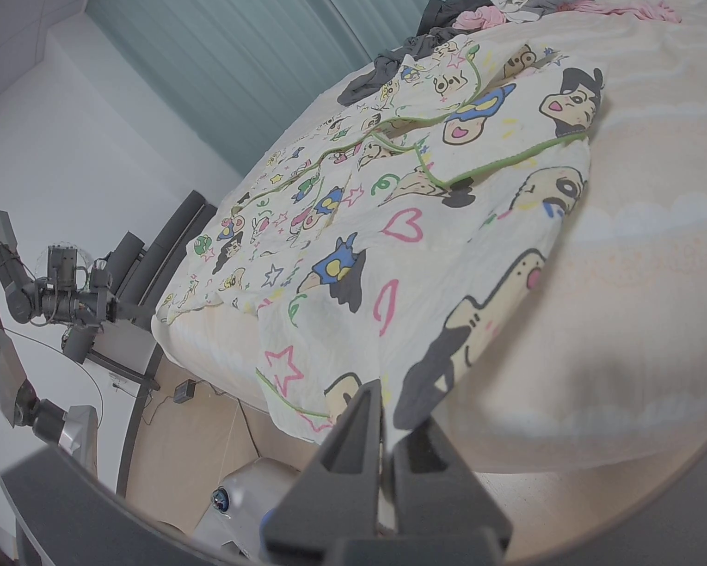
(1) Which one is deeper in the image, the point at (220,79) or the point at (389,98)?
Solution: The point at (220,79)
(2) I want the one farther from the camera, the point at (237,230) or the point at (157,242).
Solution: The point at (157,242)
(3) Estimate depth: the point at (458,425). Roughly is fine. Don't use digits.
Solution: Eight centimetres
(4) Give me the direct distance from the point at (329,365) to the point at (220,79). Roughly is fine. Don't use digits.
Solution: Two hundred twenty-six centimetres
